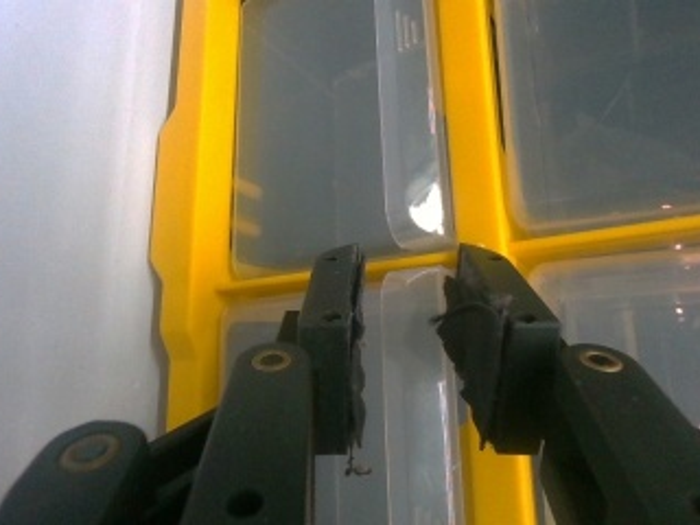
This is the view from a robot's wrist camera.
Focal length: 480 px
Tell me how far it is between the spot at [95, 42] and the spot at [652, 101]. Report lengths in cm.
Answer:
16.6 centimeters
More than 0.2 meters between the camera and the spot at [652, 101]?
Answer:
no
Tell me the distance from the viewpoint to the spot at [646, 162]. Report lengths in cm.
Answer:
10.2 centimeters
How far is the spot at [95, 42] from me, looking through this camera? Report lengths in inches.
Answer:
6.3 inches
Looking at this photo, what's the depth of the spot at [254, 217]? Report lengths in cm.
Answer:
16.1 centimeters
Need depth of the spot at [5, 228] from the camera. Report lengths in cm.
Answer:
13.0 centimeters
